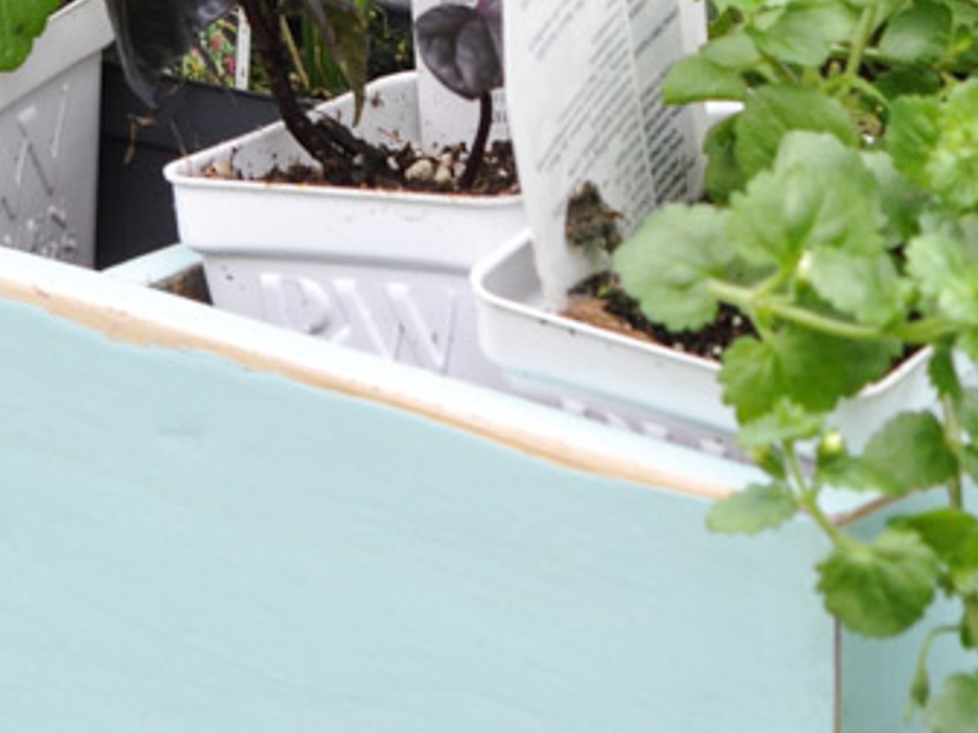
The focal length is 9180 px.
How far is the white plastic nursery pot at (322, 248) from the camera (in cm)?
192.4
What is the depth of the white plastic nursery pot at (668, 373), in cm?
185.0
